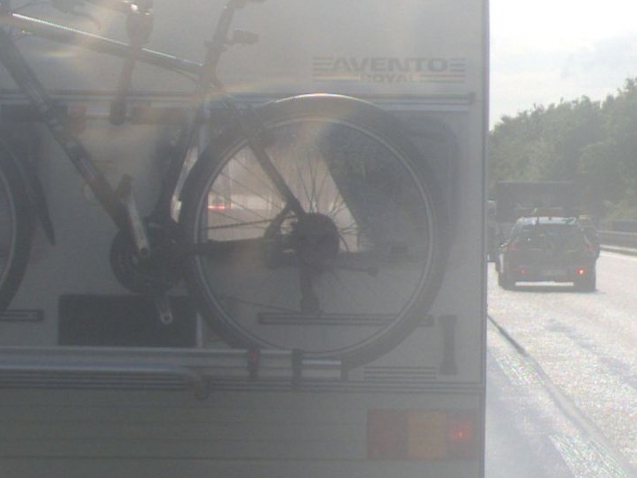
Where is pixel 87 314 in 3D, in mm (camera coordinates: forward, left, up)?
(8122, 614, -199)

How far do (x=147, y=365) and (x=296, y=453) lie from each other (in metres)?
0.48

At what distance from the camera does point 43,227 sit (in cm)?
804

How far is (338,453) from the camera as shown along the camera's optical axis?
8070 millimetres

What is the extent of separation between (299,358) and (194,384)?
1.42 feet

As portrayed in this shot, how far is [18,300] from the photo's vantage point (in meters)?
7.89

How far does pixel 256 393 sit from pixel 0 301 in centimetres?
78

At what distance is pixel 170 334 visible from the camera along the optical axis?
8.10m

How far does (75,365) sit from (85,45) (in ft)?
2.80

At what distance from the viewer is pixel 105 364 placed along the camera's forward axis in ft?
25.4

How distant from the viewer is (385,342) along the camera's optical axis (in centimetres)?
811

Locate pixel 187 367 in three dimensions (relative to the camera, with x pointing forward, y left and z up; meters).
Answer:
(8.02, 0.34, -0.33)

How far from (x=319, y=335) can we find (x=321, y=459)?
0.33 m

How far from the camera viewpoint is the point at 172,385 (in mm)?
7737

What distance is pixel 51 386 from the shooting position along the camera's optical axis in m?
7.71

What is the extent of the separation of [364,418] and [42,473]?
86cm

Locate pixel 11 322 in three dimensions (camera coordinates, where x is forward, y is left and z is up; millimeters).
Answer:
(7862, 789, -212)

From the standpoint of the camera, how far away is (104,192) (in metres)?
7.85
